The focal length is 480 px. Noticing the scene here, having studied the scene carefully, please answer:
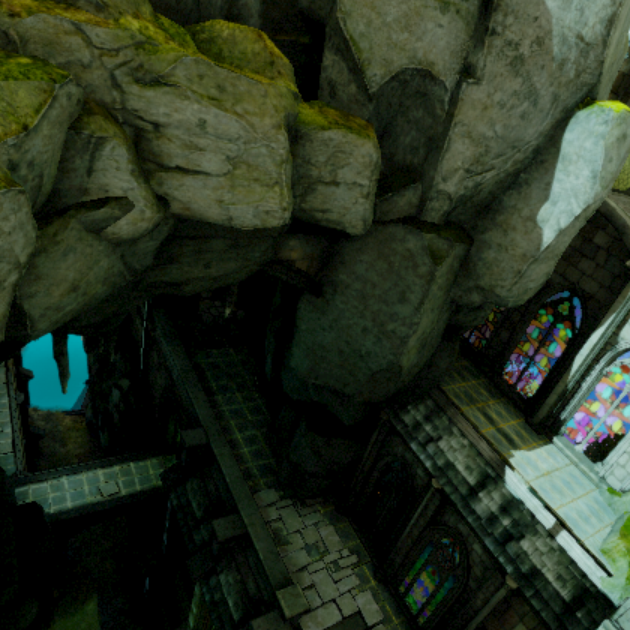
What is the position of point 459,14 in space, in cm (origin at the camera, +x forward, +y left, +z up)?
(1041, -315, 633)

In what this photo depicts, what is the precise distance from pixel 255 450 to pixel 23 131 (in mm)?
17373

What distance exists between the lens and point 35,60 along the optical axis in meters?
7.77

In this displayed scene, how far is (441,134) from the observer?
37.2 ft

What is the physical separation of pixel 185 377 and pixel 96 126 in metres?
16.8

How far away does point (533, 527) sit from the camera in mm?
12877

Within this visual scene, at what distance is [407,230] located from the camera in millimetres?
12118

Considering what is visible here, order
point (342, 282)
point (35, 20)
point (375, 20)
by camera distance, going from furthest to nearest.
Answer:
point (342, 282), point (375, 20), point (35, 20)

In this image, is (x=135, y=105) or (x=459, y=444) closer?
(x=135, y=105)

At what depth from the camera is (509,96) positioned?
34.4ft

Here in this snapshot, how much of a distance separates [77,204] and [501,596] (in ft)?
46.3

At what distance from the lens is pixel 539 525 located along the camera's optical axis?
1279 cm

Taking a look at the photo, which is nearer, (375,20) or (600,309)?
(375,20)

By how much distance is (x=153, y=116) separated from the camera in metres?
9.06

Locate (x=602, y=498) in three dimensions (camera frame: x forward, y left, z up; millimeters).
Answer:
(13576, -9004, -5755)

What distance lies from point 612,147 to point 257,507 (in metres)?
16.5

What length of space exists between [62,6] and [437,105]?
7.25 metres

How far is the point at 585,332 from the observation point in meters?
14.5

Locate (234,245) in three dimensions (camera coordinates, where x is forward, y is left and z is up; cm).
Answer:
(1147, 174, 154)

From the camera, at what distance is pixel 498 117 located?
35.0ft

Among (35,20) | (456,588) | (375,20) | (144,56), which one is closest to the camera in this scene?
(35,20)

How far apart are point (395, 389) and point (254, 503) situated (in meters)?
7.65
